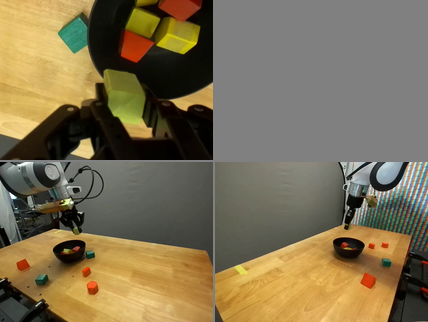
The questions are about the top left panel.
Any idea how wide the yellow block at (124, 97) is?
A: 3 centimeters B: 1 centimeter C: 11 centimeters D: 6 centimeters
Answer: A
